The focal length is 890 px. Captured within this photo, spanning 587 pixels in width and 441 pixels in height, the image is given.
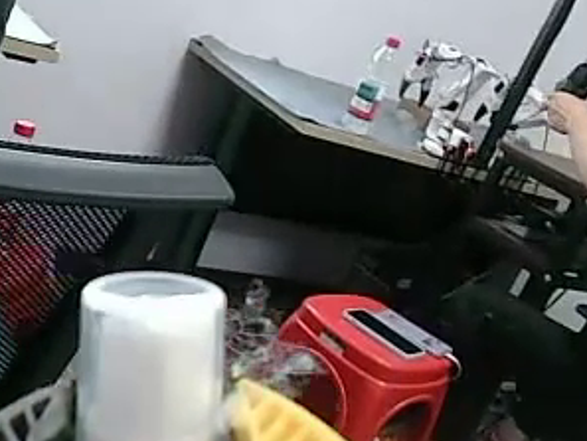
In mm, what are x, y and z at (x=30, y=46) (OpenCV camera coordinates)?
(-436, -291, 1443)

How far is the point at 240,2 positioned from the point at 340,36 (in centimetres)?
31.5

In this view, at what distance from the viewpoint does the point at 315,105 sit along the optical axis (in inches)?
78.67

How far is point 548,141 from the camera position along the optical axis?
214.2 centimetres

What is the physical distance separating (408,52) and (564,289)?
0.86 m

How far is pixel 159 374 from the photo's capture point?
0.11 meters

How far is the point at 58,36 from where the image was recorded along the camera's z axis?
6.427 feet

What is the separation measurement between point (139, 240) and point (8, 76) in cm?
157.8

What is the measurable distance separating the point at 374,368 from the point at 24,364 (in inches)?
43.35

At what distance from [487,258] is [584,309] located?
32.9 cm

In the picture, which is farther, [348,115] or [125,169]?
[348,115]

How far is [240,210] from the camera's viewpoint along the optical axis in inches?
88.76

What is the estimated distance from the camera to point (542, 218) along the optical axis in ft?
6.72

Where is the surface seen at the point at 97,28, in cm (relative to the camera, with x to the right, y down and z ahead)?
(-44.6, -44.0, 200.1)

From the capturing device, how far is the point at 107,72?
2.06 meters

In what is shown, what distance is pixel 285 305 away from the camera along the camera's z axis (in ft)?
8.05

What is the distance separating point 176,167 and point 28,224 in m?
0.09

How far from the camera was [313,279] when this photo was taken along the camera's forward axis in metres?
2.51

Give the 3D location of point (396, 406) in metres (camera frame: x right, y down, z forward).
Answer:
(0.181, 0.332, 1.638)
